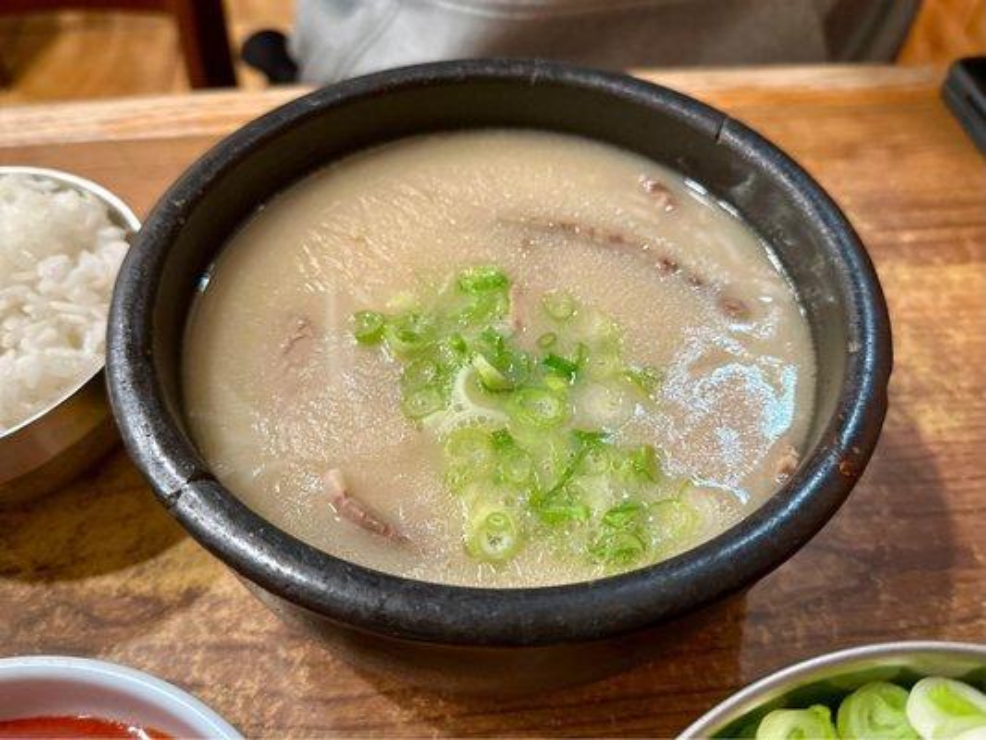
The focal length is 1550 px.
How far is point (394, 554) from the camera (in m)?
0.333
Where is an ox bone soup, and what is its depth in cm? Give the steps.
Pixel: (500, 363)
Edge pixels: (184, 352), (811, 369)
Apparent size = √((811 − 184)² + (369 − 352)²) = 627 px
True size ≈ 14.8 cm
Depth = focal length × true size ÷ apparent size = 1550 × 14.8 ÷ 627 = 36.6 cm
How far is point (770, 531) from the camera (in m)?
0.308
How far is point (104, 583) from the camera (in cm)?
36.7
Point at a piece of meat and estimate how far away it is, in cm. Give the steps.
Pixel: (639, 252)
Edge pixels: (505, 219), (751, 313)
Apparent size = √((751 − 505)² + (313 − 219)²) = 263 px
True size ≈ 6.7 cm
Depth = focal length × true size ÷ apparent size = 1550 × 6.7 ÷ 263 = 39.5 cm
